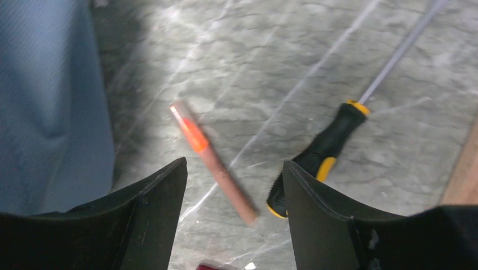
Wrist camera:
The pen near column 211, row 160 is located 4 cm from the end effector's fingertips.
